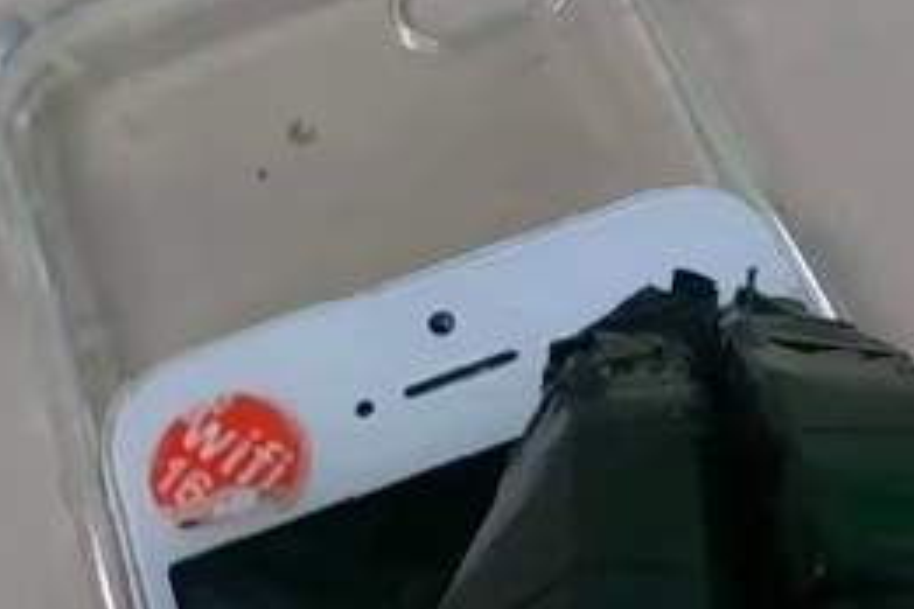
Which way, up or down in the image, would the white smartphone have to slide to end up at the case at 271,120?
up

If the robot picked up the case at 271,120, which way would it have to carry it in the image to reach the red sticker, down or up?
down

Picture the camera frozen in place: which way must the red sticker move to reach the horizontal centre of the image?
right

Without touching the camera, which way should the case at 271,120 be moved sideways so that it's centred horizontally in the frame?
right

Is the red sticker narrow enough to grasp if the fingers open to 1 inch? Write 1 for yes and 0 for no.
1

